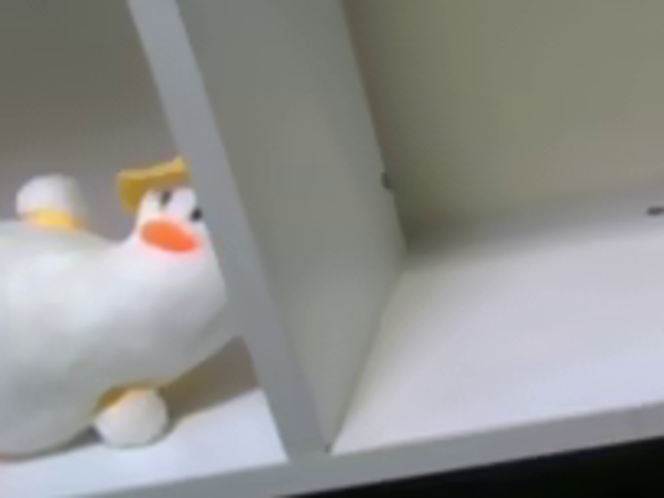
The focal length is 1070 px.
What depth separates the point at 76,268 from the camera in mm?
352

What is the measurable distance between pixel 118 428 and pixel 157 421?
0.01m

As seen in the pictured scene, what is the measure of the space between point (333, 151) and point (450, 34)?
0.292ft

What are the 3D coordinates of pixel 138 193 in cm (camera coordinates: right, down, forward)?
(-5.9, -1.6, 36.8)

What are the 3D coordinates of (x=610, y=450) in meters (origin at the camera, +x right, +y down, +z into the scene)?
(0.115, 0.083, 0.428)

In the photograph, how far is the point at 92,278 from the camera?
0.35 m

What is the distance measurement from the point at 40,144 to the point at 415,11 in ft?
0.53

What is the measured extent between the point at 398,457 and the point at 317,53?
153mm

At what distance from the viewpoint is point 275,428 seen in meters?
0.35

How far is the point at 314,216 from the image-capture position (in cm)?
36.3

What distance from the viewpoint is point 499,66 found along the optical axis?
45.2 centimetres

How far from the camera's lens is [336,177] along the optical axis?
39.7cm

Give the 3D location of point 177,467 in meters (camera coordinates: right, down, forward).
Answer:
(-0.046, 0.068, 0.341)

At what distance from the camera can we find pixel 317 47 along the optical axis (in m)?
0.40

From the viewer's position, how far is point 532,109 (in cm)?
45.6

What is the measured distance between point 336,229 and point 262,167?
6.5 centimetres

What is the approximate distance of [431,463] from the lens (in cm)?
33.0

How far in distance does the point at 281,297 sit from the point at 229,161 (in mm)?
44
